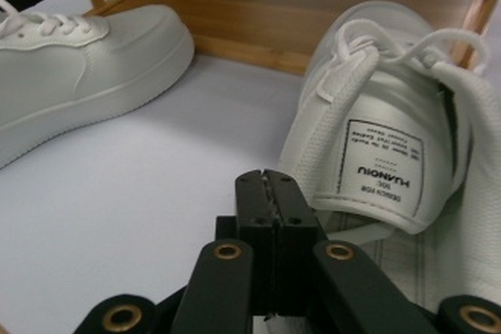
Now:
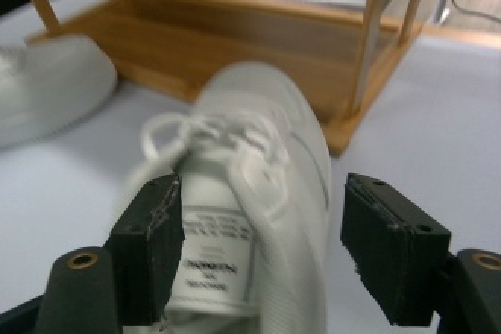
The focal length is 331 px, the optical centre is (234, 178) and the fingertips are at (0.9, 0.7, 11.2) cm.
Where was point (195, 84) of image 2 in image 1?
[277, 49]
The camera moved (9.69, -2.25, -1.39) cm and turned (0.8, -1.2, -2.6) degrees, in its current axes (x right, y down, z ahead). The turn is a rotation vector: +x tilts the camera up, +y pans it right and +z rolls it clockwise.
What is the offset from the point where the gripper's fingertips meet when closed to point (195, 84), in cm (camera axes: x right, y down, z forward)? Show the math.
Match in image 1: (277, 49)
Lens distortion: small
With the camera's turn undone = (277, 49) rotated by (-0.8, 1.2, 2.6) degrees = (290, 56)
Parallax in x = 290 - 195 = 95 px
Pixels from centre = 290 - 234 = 56 px
Depth = (focal length × move right - pixels from centre × move ahead) / parallax = (331 × 9.69 - 56 × (-1.39)) / 95 = (3207.39 - (-77.84)) / 95 = 3285.23 / 95 = 34.6 cm
Right of the camera = (x - centre x) × depth / focal length = (195 - 234) × 34.6 / 331 = -4.1 cm
Down from the camera = (y - centre y) × depth / focal length = (84 - 178) × 34.6 / 331 = -9.8 cm
From the fingertips = (right, down, depth) - fingertips = (-4.1, -9.8, 34.6) - (0.9, 0.7, 11.2) = (-5.0, -10.5, 23.4) cm
Between the fingers? no
